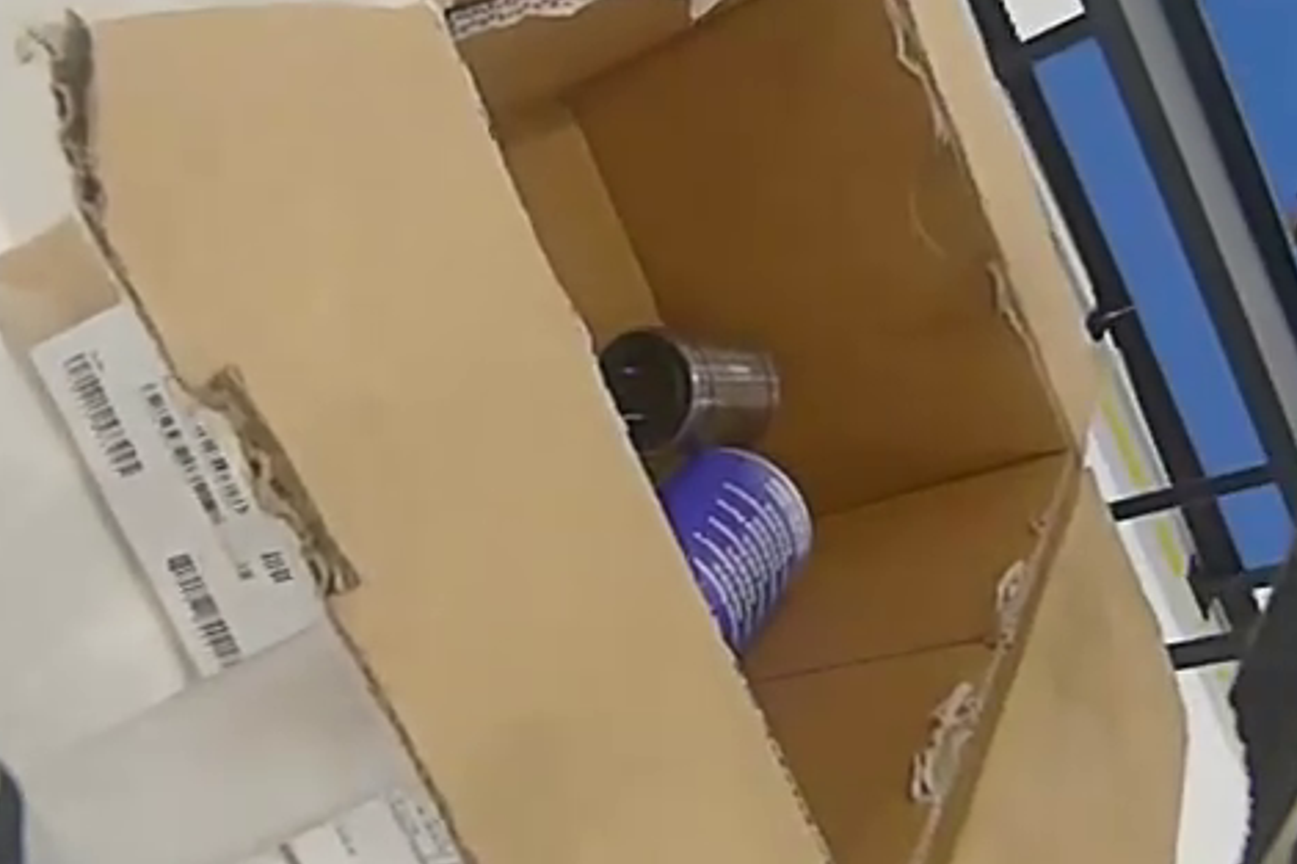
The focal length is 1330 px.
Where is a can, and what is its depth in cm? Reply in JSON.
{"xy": [735, 517], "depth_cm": 47.3}
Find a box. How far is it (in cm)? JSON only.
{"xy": [685, 92], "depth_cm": 55.0}
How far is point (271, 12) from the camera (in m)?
0.18
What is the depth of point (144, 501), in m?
0.33
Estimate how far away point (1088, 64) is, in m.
3.01
